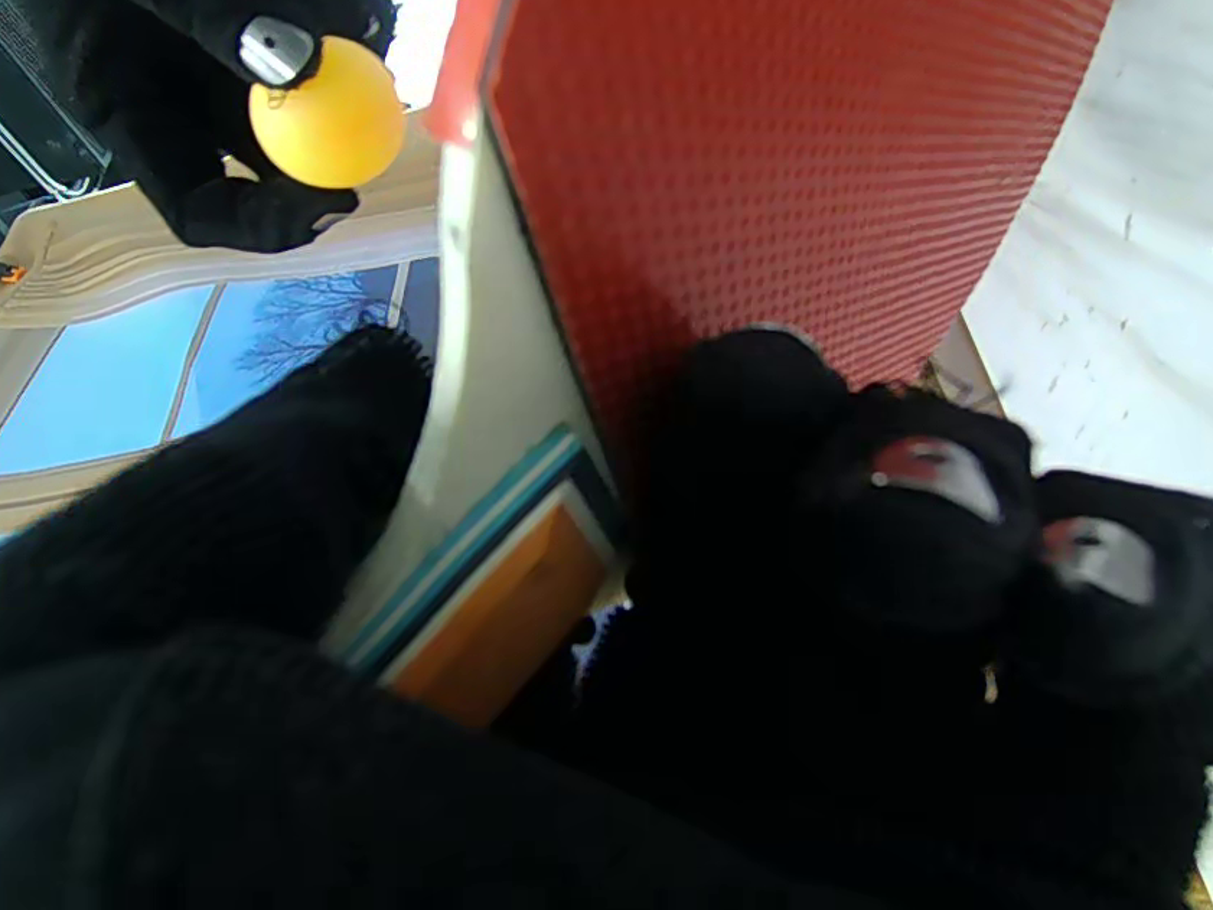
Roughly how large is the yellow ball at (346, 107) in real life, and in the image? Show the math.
Real span ≈ 4.1 cm
Edges: (272, 160), (391, 77)
Span in the image = √((391 − 272)² + (160 − 77)²) = 145 px
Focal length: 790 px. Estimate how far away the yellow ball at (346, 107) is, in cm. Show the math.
Distance from the camera = focal length × real span / span in the image = 790 × 4.1 / 145 = 22.3 cm
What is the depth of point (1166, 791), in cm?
7.1
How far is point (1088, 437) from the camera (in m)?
0.389
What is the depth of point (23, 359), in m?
0.842
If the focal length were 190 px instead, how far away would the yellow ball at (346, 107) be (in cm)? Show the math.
Distance from the camera = focal length × real span / span in the image = 190 × 4.1 / 145 = 5.4 cm
